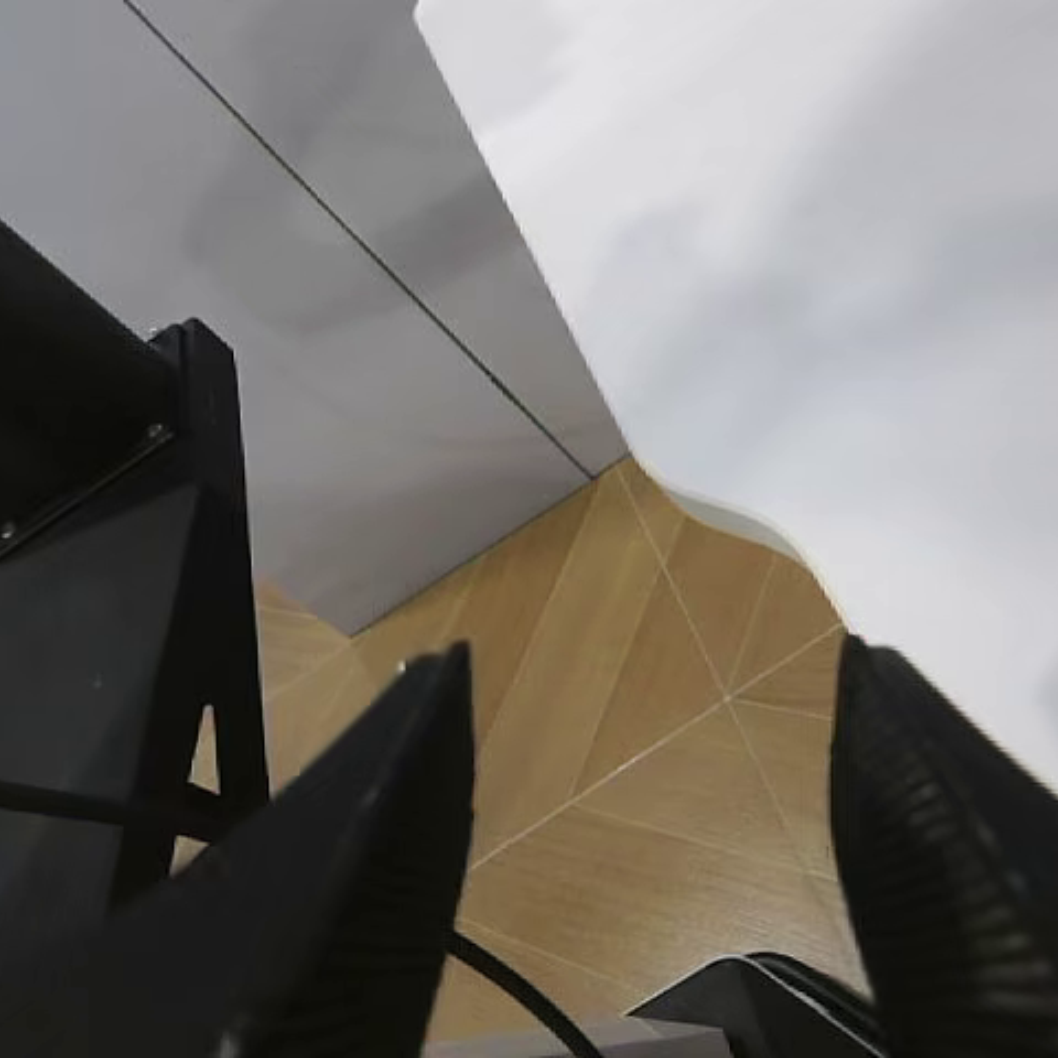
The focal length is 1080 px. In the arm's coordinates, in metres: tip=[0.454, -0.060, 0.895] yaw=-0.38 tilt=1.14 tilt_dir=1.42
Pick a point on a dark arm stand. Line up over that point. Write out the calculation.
Dark arm stand: at (80, 571)
Spot straight below the gripper: (905, 948)
Gap right in the image ≈ -0.298 m
Gap up in the image ≈ 0.183 m
Image right, in the arm's axes = (cos(yaw), sin(yaw)) = (cos(-0.38), sin(-0.38)) = (0.929, -0.371)
Image up, in the arm's axes = (-sin(yaw), cos(yaw)) = (0.371, 0.929)
Move = gap right × image right + gap up × image up = -0.298 × (0.929, -0.371) + 0.183 × (0.371, 0.929) = (-0.209, 0.281) m
Target = tip + move = (0.454, -0.060) + (-0.209, 0.281) = (0.245, 0.221) m
Distance to move = √((-0.209)² + 0.281²) = 0.350 m
Already lined up (within 0.02 m)? 0.350 ≥ 0.02, so no
